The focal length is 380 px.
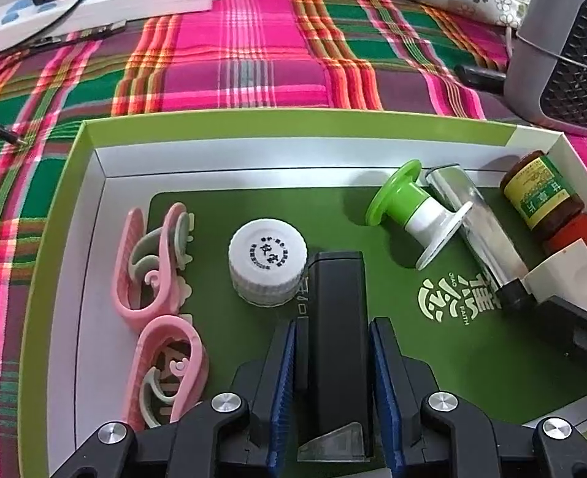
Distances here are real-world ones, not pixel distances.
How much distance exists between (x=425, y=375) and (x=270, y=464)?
0.045 m

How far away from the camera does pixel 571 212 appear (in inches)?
5.49

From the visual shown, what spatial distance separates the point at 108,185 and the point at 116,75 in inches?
3.79

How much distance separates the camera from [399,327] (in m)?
0.135

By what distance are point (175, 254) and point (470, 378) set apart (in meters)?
0.119

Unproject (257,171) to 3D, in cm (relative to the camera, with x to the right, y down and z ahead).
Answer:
(-1.6, -3.0, 16.5)

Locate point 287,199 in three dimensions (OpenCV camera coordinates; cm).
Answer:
(-0.3, -1.7, 16.2)

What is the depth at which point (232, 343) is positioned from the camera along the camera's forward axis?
0.127m

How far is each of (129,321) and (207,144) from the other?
3.10 inches

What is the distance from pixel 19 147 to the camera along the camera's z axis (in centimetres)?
17.0

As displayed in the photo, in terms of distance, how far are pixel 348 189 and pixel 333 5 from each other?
0.234 m

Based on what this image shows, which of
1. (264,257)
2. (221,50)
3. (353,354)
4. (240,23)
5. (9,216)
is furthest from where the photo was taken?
(240,23)

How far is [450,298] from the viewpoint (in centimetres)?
14.3

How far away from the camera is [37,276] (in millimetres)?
97

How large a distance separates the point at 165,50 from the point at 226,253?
0.561 feet

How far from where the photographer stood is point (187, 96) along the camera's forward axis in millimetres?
196

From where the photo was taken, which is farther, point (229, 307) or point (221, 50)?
point (221, 50)

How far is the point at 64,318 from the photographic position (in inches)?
4.41

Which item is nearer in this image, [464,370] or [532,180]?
[464,370]

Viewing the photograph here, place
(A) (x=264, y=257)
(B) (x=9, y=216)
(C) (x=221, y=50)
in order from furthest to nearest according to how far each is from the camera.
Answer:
(C) (x=221, y=50), (B) (x=9, y=216), (A) (x=264, y=257)

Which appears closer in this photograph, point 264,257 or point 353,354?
point 353,354

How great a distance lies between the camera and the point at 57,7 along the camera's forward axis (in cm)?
23.0

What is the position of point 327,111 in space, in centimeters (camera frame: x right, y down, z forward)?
(1.3, -5.2, 14.7)
